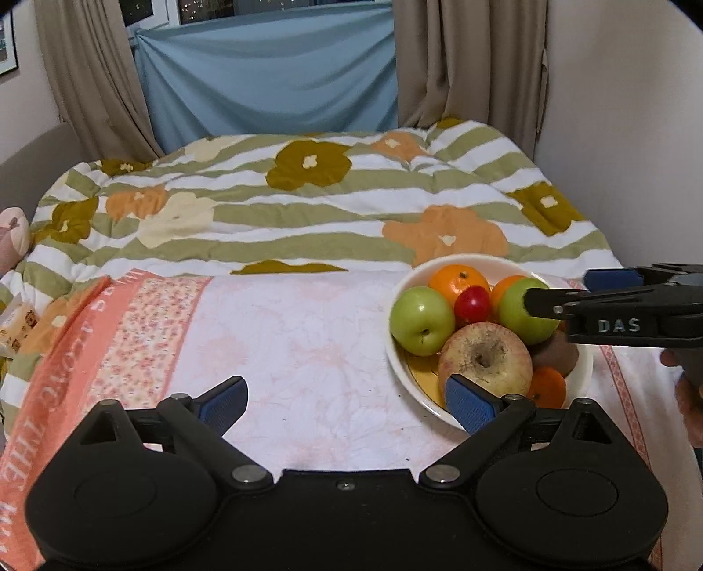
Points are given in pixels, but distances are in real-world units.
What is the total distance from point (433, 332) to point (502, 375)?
64mm

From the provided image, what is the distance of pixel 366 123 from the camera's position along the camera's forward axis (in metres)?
1.31

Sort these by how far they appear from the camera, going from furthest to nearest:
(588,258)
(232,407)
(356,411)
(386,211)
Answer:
(386,211) → (588,258) → (356,411) → (232,407)

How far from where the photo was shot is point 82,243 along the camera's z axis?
0.74m

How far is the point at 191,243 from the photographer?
0.74 metres

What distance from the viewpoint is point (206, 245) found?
734 millimetres

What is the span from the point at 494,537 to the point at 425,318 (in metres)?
0.21

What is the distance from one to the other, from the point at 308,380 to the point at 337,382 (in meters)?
0.03

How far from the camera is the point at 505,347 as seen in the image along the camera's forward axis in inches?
8.21

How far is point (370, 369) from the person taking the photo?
11.15 inches

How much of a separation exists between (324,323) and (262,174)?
747 mm

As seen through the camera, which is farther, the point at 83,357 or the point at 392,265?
the point at 392,265

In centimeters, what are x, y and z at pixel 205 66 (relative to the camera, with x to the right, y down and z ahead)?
(-61.9, -105.0, 104.8)

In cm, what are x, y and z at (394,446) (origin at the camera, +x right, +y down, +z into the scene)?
(3.7, 10.8, 23.6)

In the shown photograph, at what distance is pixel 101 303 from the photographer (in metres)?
0.34

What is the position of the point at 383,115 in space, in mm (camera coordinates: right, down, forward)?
(161, -854, 1286)

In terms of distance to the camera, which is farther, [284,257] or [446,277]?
[284,257]

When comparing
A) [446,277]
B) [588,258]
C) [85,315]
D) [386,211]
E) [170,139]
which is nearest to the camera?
[446,277]

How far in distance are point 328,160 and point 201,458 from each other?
912 mm

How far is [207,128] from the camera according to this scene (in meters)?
1.27

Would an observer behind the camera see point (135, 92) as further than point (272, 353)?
Yes

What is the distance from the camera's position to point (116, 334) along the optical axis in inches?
12.58

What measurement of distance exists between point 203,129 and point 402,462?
1.58 m
